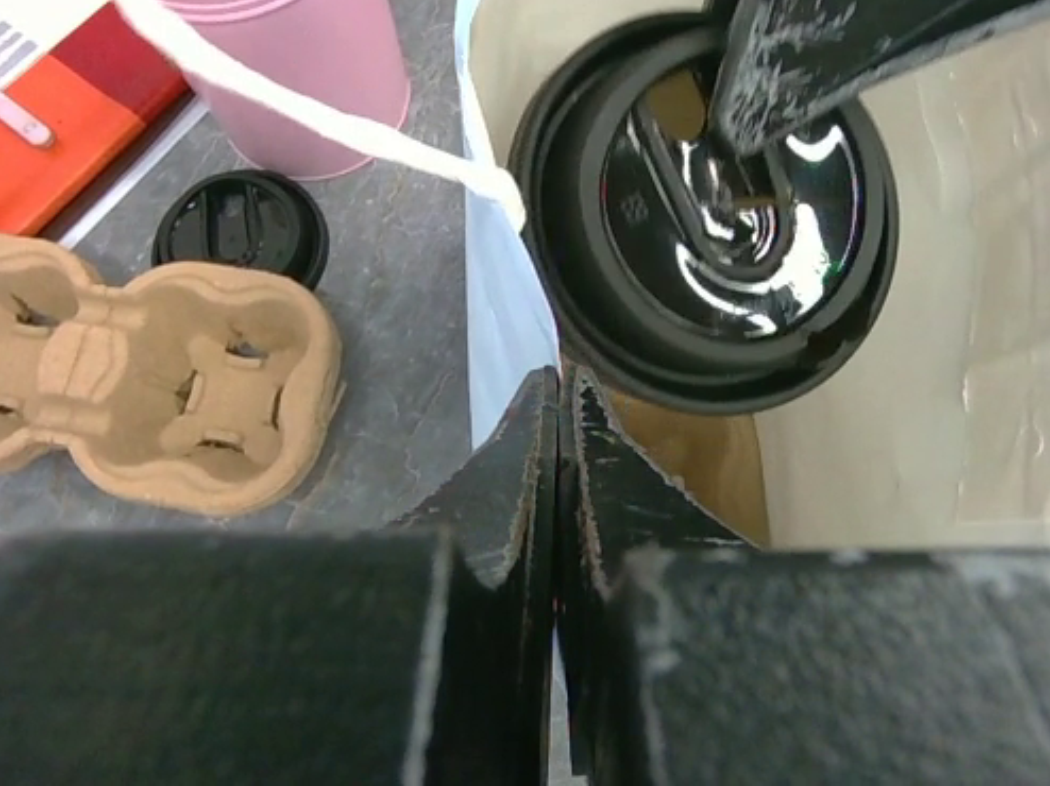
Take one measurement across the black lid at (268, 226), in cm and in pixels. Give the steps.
Actual size ≈ 8.0 cm
Opposite edges: (169, 211), (327, 235)
Apparent size = √((327 − 169)² + (235 − 211)²) = 160 px
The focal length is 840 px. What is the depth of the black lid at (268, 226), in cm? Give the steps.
Distance from the camera = focal length × actual size ÷ apparent size = 840 × 8.0 ÷ 160 = 42.0 cm
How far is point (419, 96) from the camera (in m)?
0.47
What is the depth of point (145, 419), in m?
0.37
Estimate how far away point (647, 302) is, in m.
0.16
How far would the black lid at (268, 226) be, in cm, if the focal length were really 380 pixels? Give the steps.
Distance from the camera = focal length × actual size ÷ apparent size = 380 × 8.0 ÷ 160 = 19.0 cm
